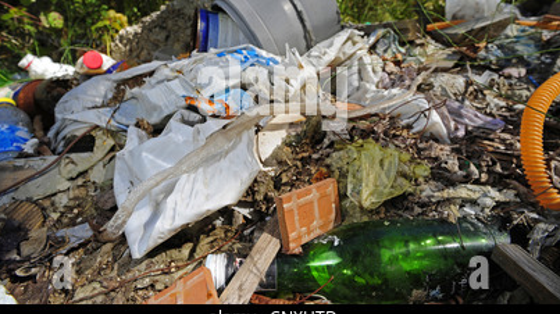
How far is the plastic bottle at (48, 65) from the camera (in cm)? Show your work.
Edge pixels: (17, 64), (74, 73)
Actual size ≈ 11.2 cm
Size in the image = √((74 − 17)² + (73 − 64)²) = 58 px
Focal length ≈ 430 px
Depth = focal length × actual size / size in the image = 430 × 11.2 / 58 = 83.0 cm
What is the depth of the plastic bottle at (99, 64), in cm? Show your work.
Edge pixels: (76, 63), (123, 63)
Actual size ≈ 8.1 cm
Size in the image = 123 − 76 = 47 px
Depth = focal length × actual size / size in the image = 430 × 8.1 / 47 = 74.1 cm
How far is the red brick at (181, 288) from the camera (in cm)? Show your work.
Edge pixels: (145, 301), (218, 301)
Actual size ≈ 6.8 cm
Size in the image = 218 − 145 = 73 px
Depth = focal length × actual size / size in the image = 430 × 6.8 / 73 = 40.1 cm
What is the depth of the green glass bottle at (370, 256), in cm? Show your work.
Edge pixels: (269, 269), (488, 263)
Actual size ≈ 21.4 cm
Size in the image = √((488 − 269)² + (269 − 263)²) = 219 px
Depth = focal length × actual size / size in the image = 430 × 21.4 / 219 = 42.0 cm
